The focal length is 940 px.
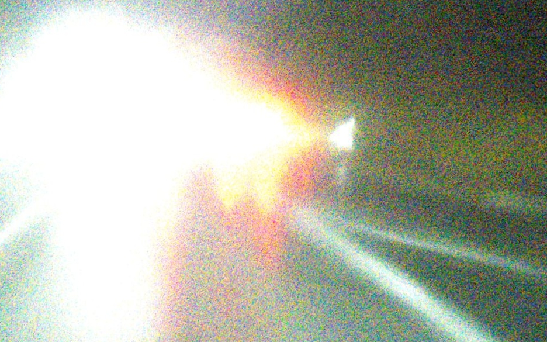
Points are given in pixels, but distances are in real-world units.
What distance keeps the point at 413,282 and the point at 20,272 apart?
3265 mm

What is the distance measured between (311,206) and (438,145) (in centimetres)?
1912

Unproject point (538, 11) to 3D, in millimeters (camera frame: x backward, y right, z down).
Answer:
(-32887, 9028, -5205)

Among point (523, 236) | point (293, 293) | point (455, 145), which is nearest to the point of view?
point (293, 293)

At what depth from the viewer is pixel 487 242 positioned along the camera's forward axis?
10422mm

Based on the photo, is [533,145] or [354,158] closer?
[533,145]

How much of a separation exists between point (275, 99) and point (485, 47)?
7.73 metres

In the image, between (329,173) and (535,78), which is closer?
(535,78)

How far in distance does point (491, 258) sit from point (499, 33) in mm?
25654

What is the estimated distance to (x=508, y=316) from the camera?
21.4 feet

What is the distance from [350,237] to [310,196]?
4028 mm

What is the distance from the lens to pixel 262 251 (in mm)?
9263

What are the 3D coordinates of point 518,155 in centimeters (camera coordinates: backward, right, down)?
(-2605, 653, -41)

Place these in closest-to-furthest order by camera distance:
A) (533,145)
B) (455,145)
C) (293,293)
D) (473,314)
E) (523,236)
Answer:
1. (473,314)
2. (293,293)
3. (523,236)
4. (533,145)
5. (455,145)

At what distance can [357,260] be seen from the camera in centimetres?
944

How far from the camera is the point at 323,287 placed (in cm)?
763

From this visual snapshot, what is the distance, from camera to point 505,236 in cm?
1077

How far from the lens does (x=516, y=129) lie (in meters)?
28.4

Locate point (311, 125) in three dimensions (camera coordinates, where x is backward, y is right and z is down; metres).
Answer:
(-33.18, 1.30, -1.52)

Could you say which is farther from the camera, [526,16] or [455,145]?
[526,16]

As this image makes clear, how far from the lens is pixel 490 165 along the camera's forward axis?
2587 centimetres

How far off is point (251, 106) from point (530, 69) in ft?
32.3

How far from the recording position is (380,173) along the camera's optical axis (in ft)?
109
